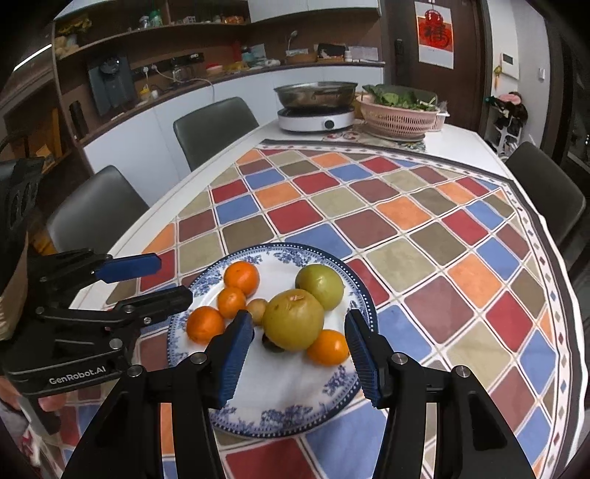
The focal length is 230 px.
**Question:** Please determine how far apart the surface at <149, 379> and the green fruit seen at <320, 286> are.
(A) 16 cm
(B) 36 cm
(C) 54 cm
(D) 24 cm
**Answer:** A

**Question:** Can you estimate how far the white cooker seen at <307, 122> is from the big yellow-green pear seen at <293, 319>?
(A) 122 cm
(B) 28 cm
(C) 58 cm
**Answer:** C

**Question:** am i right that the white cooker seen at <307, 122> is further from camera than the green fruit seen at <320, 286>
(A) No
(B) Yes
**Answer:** B

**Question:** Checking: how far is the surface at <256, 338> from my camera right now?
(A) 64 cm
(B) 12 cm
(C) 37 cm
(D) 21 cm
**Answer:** D

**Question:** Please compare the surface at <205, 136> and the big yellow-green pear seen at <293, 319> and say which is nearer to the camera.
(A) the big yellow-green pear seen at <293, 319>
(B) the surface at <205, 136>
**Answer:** A

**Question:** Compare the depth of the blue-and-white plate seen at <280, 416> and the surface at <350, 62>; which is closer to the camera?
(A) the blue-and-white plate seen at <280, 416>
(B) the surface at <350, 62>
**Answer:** A

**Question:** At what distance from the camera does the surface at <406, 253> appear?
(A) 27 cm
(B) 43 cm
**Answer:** A

